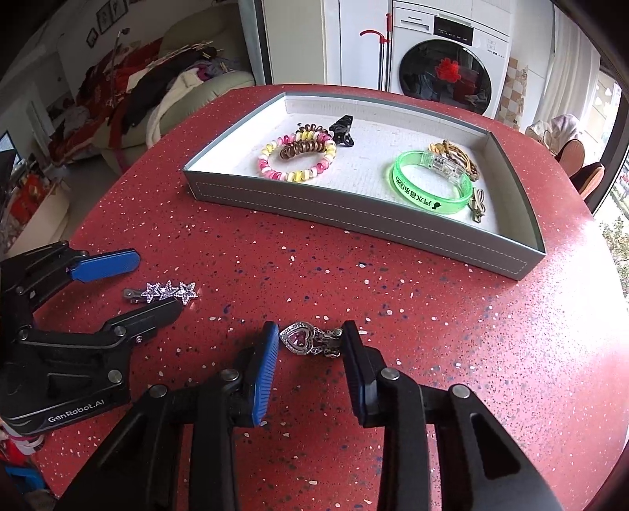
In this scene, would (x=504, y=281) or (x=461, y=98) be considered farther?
(x=461, y=98)

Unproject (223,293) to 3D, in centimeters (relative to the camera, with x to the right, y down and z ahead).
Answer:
(-5.4, 1.6, 14.9)

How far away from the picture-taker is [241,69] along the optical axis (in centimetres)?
89.2

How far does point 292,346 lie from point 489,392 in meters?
0.12

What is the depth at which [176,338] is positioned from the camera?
133 mm

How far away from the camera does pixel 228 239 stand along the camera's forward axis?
0.17 m

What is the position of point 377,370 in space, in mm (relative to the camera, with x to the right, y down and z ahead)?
(25, 36, 78)

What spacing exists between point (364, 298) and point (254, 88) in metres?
0.53

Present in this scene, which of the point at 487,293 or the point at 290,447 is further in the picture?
the point at 487,293

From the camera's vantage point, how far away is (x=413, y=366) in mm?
116

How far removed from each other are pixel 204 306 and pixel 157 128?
1.08 meters

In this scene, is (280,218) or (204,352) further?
(280,218)

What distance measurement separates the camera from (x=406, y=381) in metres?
0.07

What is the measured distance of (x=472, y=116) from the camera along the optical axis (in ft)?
1.05

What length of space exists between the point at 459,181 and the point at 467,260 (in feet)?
0.30

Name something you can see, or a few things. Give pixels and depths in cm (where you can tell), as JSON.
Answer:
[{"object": "star clip", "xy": [169, 291], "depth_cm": 14.5}, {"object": "tray", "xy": [354, 219], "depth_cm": 15.7}, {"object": "green bangle", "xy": [432, 184]}, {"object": "pink stone", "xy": [302, 340], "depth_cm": 12.5}]

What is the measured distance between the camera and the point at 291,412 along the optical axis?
108mm

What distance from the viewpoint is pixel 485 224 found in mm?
165
